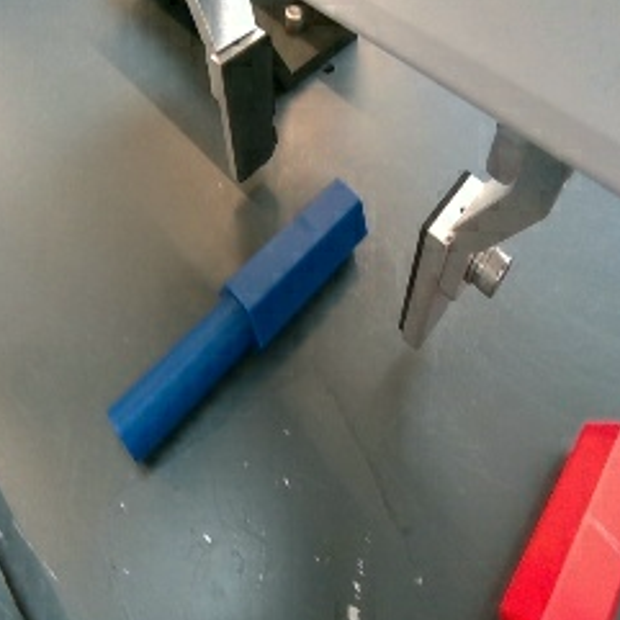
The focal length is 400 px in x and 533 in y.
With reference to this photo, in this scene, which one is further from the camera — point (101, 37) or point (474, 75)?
point (101, 37)

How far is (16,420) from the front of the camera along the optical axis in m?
0.12

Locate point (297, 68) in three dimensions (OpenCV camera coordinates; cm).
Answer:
(-0.7, -9.2, 20.4)

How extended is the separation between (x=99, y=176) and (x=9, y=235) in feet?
0.12

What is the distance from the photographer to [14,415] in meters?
0.12

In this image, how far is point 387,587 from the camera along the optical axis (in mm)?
112

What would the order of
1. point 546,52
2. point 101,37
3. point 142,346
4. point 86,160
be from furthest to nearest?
1. point 101,37
2. point 86,160
3. point 142,346
4. point 546,52

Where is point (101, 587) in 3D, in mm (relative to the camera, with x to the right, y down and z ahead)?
(-56, 57, 107)

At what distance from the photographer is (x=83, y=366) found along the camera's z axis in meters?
0.13

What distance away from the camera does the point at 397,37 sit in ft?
0.24

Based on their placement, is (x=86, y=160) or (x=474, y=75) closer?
(x=474, y=75)

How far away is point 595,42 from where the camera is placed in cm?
5.4

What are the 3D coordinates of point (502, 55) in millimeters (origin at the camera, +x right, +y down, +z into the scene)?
(30, -30, 63)

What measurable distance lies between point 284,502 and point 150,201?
108 millimetres

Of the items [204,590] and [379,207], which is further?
[379,207]

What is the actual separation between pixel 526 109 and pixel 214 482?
0.11m

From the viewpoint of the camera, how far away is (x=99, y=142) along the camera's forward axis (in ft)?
0.59

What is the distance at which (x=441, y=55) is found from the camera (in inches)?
2.73

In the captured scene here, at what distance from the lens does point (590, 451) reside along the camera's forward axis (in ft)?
0.39

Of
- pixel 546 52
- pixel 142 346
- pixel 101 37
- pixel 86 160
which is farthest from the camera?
pixel 101 37

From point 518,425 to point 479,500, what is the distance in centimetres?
2.6

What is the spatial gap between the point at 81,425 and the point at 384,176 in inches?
5.60

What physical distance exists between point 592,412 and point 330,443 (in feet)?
0.31
